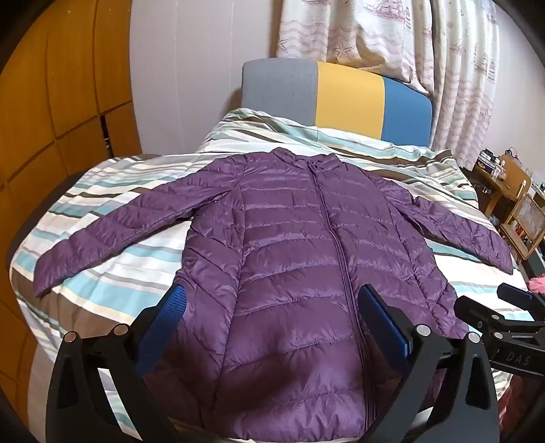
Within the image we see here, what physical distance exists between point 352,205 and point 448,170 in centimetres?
90.2

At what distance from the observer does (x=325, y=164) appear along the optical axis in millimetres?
529

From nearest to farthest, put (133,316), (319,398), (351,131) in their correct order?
1. (319,398)
2. (133,316)
3. (351,131)

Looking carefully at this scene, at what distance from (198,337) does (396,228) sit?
402mm

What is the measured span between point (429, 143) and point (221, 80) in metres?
1.42

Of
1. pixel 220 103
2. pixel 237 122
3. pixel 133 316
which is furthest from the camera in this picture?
pixel 220 103

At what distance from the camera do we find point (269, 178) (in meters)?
0.46

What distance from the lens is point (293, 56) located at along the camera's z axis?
93.0 cm

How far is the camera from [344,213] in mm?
393

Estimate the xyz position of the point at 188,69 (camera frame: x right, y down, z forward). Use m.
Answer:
(-0.577, -1.082, 1.046)

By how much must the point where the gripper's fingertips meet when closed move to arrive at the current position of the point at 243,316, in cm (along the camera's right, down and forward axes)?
(-3.3, 6.4, 9.0)

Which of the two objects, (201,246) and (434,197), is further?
(434,197)

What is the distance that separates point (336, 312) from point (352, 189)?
1.053ft

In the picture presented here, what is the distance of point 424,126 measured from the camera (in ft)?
3.08

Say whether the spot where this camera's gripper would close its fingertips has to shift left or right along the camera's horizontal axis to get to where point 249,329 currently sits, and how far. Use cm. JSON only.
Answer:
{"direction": "left", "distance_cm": 2.5}

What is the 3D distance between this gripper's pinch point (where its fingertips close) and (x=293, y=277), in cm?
13.5

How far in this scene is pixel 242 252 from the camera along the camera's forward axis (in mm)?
299

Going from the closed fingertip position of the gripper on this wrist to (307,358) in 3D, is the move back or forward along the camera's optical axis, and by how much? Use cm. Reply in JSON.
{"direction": "forward", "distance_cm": 4.7}

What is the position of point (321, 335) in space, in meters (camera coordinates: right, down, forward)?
(0.051, 0.113, 0.198)

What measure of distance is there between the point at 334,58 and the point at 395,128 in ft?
1.77

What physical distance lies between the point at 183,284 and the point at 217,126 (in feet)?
2.83

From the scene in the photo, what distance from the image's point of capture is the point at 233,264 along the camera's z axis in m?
0.28

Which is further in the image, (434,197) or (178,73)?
(178,73)

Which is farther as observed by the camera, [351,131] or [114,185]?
[351,131]

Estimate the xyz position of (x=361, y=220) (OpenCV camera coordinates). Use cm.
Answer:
(17.0, -1.4, 38.0)

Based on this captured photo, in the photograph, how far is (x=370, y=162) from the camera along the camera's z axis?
0.76 metres

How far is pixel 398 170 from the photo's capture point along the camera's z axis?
65.2 centimetres
